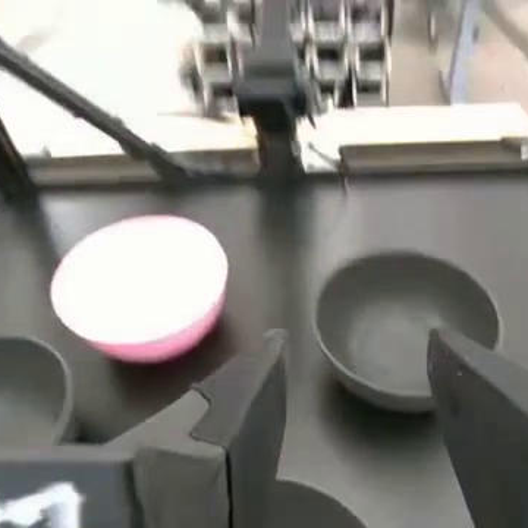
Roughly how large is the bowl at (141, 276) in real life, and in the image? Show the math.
True size: about 15.4 cm
Edge pixels: (52, 288), (225, 288)
Size in pixels = 225 - 52 = 173 px
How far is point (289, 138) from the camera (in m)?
0.612
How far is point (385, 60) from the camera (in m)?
2.292
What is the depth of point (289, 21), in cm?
59.0
